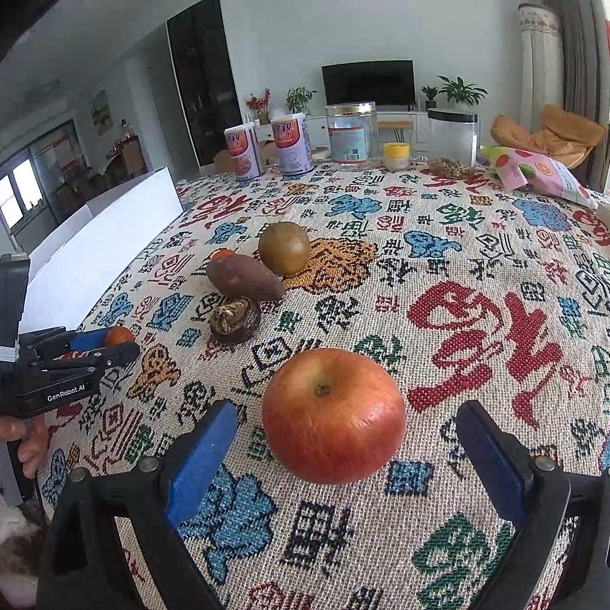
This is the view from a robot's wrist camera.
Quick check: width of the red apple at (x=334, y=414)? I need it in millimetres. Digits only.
62
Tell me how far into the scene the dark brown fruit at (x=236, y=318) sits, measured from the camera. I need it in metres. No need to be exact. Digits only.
0.20
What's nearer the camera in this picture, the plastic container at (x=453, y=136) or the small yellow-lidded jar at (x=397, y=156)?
plastic container
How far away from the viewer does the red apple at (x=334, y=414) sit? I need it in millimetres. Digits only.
107
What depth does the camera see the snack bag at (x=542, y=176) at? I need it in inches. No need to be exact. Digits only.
13
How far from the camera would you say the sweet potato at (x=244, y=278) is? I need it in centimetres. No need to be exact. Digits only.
22
